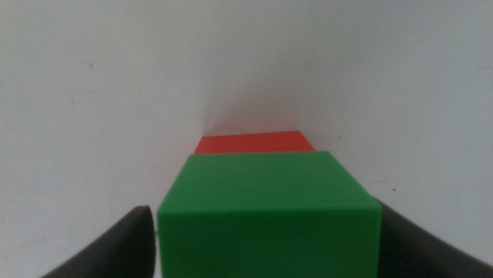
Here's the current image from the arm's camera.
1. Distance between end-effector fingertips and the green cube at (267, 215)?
about 34 mm
